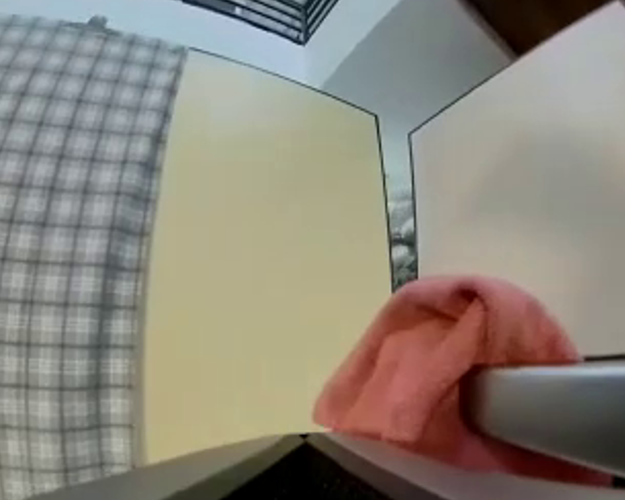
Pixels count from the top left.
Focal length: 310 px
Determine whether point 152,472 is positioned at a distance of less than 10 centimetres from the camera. yes
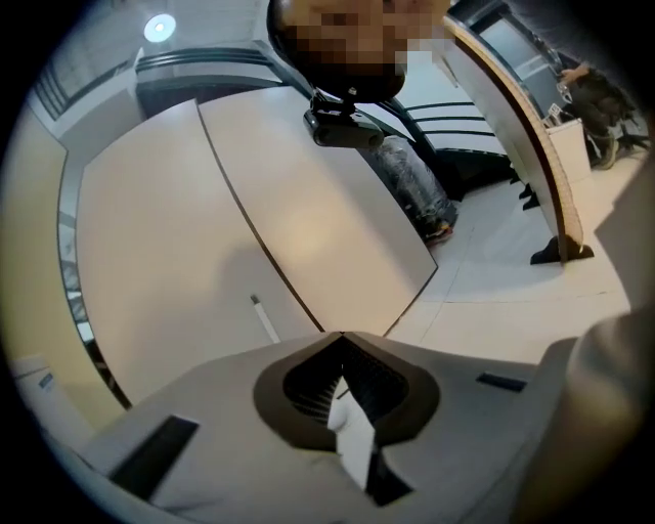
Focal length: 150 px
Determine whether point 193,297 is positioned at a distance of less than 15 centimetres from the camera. no
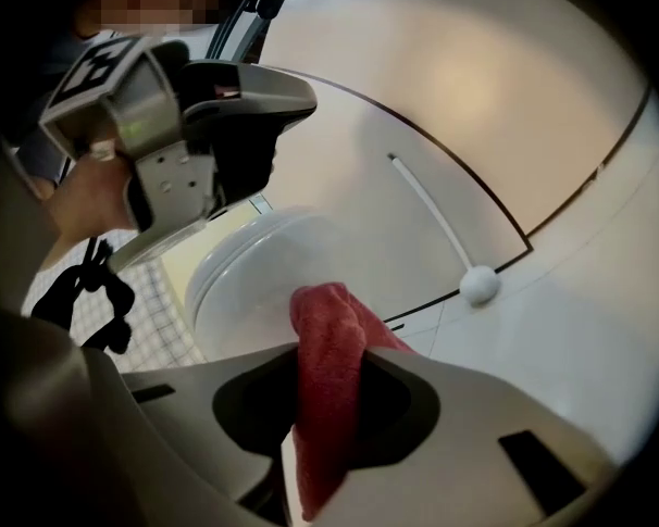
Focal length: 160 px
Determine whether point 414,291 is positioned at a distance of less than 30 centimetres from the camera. no
